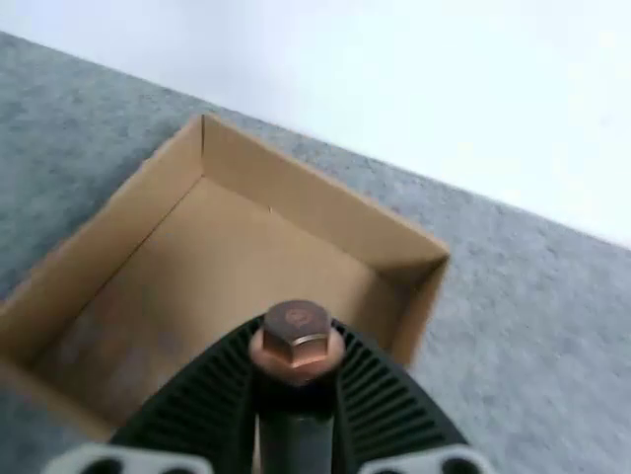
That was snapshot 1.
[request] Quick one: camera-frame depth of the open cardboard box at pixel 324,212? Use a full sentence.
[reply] Relative to the camera, the open cardboard box at pixel 324,212 sits at a depth of 248 mm.
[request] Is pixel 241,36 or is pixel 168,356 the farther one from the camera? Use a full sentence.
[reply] As for pixel 241,36 and pixel 168,356, the farther away is pixel 241,36.
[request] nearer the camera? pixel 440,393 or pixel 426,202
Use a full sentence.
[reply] Weighing pixel 440,393 against pixel 426,202 for camera distance, the nearer is pixel 440,393.
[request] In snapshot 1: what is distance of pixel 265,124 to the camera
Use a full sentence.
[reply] The scene depth at pixel 265,124 is 312 mm.
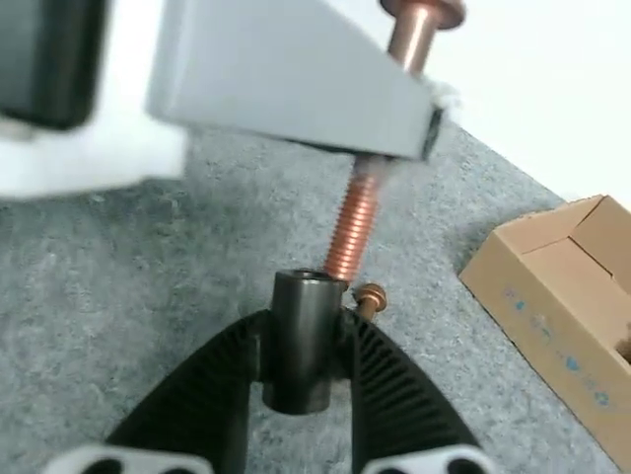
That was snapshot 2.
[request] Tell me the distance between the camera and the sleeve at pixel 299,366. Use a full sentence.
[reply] The sleeve at pixel 299,366 appears at a camera distance of 112 mm.
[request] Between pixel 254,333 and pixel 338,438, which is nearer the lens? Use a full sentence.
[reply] Of the two, pixel 338,438 and pixel 254,333, the one nearest the camera is pixel 254,333.
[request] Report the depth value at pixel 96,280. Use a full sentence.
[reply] Pixel 96,280 has a depth from the camera of 241 mm.
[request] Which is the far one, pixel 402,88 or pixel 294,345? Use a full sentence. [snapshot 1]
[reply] Of the two, pixel 402,88 and pixel 294,345, the farther is pixel 402,88.
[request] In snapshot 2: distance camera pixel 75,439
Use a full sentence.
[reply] The camera is separated from pixel 75,439 by 188 mm.
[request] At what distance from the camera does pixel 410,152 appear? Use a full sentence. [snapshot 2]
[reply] Pixel 410,152 appears at a camera distance of 98 mm.
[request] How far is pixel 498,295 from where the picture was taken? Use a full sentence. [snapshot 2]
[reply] The distance from the camera to pixel 498,295 comes out to 296 mm.
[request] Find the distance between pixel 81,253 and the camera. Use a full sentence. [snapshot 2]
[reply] The range from the camera to pixel 81,253 is 251 mm.
